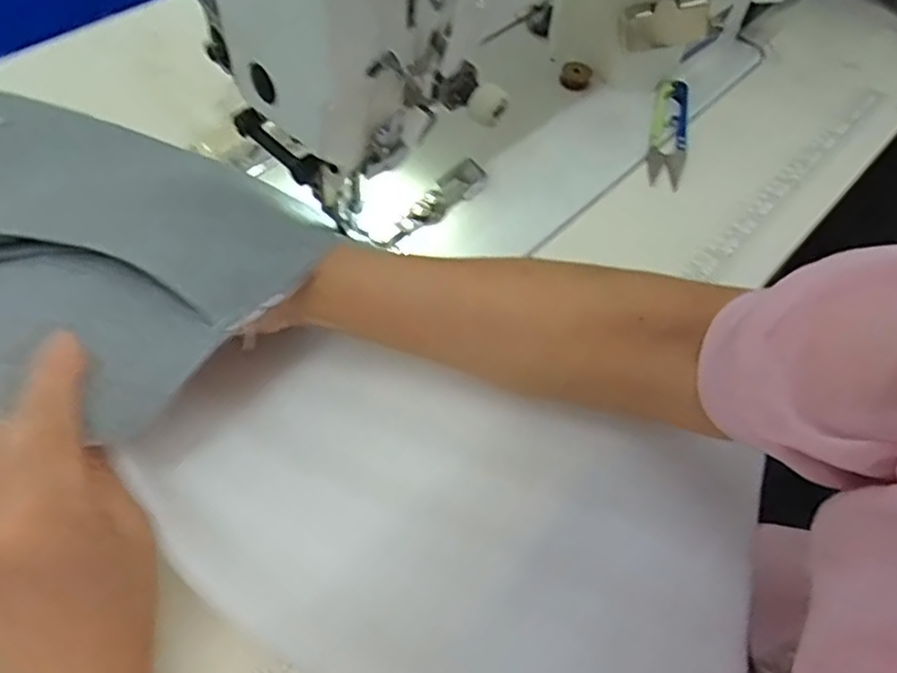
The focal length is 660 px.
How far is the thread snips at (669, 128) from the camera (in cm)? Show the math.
Edge pixels: (669, 79), (653, 186)
Actual size ~ 8.3 cm
Size in pixels = sqrt((669 - 653)**2 + (186 - 79)**2) = 108 px
Depth = focal length * actual size / size in pixels = 660 * 8.3 / 108 = 50.7 cm
